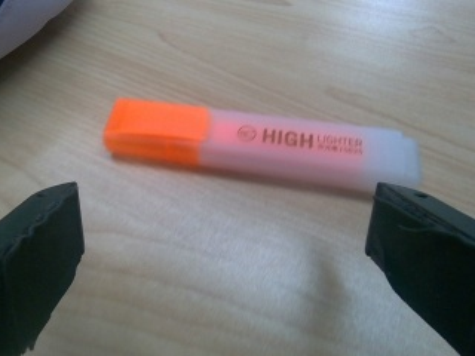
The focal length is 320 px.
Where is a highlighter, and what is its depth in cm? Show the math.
Location: (260, 140)
Endpoints: (104, 129), (420, 167)
Size in the image = √((420 − 104)² + (167 − 129)²) = 318 px
True size ≈ 12.1 cm
Depth = focal length × true size ÷ size in the image = 320 × 12.1 ÷ 318 = 12.2 cm
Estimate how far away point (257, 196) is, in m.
0.128
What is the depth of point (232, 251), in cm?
11.8
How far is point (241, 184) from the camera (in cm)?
13.0
